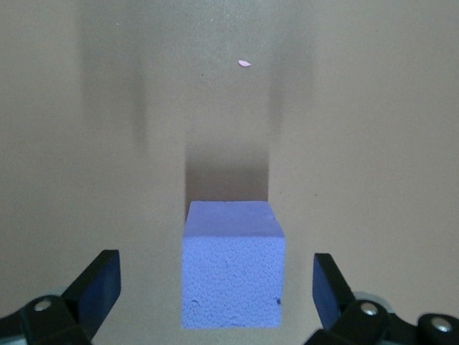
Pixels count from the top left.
Question for the scene: gripper goes 1 centimeter ahead in its facing direction — is the purple block still beyond it?
yep
